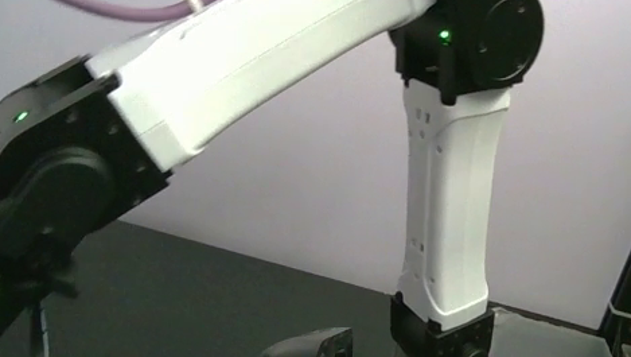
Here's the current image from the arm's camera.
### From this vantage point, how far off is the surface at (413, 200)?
About 42.2cm

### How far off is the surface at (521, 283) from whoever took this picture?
About 78.8cm

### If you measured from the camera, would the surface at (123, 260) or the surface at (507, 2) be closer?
The surface at (507, 2)

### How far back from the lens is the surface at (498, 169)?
About 75.3cm

